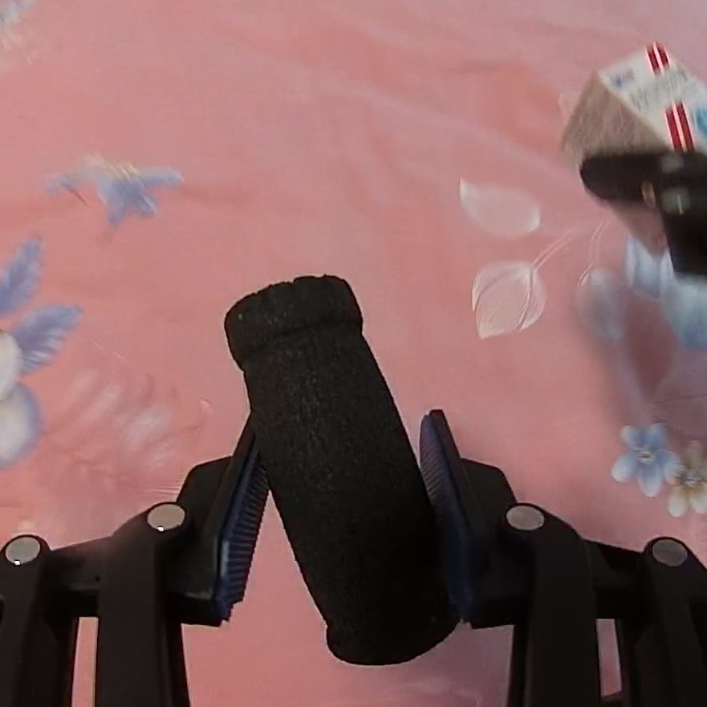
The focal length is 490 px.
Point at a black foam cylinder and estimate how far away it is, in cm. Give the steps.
Pixel: (335, 450)
Edge pixels: (274, 496), (411, 448)
Size in the image = sqrt((411 - 274)^2 + (496 - 448)^2) = 145 px
Actual size ≈ 2.9 cm
Distance from the camera = focal length * actual size / size in the image = 490 * 2.9 / 145 = 9.8 cm
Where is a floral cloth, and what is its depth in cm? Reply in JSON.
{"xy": [218, 77], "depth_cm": 41.8}
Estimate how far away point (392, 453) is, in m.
0.094
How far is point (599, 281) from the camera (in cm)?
29.8
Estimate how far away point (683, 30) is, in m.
0.476
